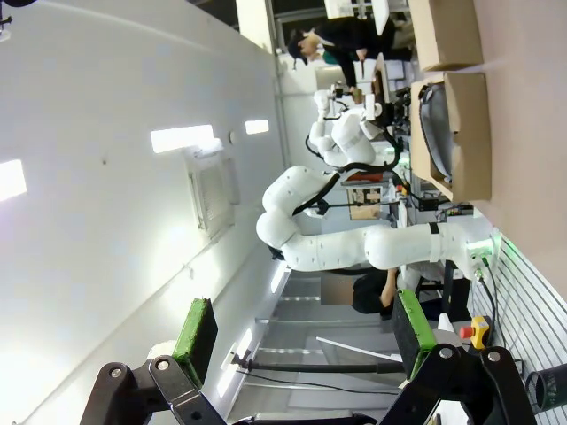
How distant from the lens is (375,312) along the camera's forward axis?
2.854 m

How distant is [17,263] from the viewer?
1168mm

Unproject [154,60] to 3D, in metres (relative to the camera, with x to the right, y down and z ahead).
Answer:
(-1.064, -1.310, 2.307)

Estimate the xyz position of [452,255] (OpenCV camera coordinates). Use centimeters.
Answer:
(49.1, 10.6, 84.9)

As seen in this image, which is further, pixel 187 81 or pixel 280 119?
pixel 280 119

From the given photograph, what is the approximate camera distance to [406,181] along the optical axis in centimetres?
233.9

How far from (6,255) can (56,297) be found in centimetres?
38.6

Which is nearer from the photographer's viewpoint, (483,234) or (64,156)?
(483,234)

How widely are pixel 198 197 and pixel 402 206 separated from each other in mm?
1832

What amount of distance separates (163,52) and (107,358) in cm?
242.8

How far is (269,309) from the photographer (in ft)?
15.161

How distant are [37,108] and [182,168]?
5.091 feet

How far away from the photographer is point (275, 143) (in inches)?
222.15

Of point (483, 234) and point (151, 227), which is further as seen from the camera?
point (151, 227)

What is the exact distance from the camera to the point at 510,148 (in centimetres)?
42.2

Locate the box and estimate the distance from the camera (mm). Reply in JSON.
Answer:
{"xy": [469, 132], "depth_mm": 501}

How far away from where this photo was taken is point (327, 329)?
420.4 cm

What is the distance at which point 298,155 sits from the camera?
626.3 cm
